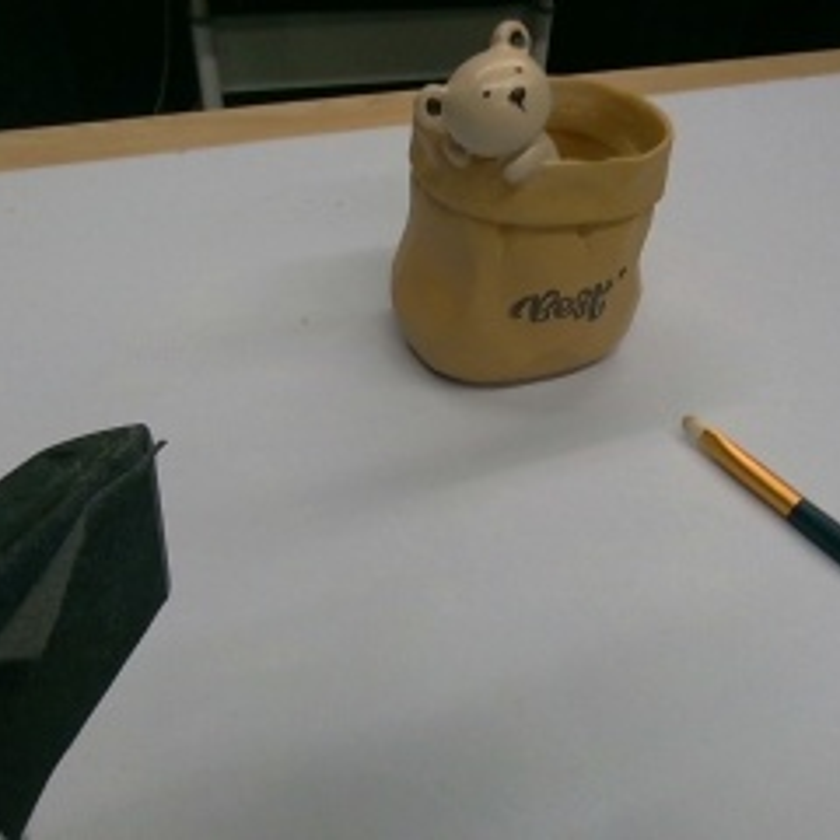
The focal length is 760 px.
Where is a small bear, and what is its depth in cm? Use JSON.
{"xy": [491, 110], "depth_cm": 18.7}
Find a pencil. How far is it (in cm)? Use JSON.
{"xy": [778, 495], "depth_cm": 21.9}
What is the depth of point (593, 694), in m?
0.174
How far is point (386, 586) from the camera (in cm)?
19.3
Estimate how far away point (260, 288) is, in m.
0.287
